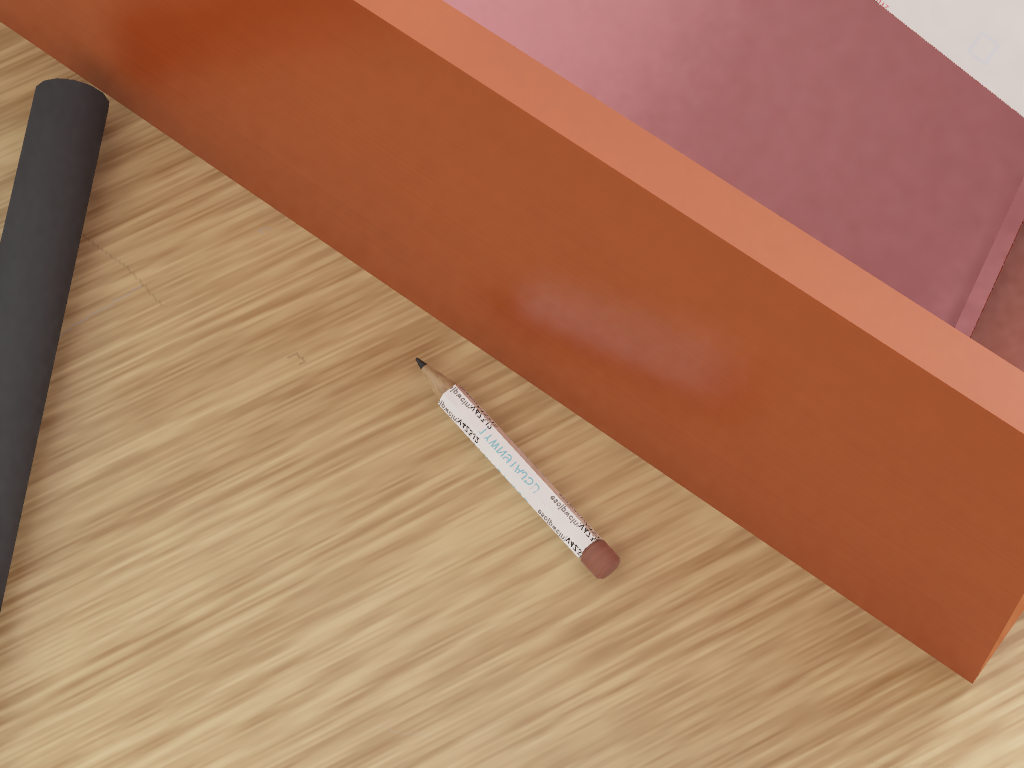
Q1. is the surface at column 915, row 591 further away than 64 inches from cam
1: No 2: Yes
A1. 1: No

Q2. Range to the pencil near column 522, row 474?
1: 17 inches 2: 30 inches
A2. 2: 30 inches

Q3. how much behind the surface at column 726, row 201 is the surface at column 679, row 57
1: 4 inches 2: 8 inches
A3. 2: 8 inches

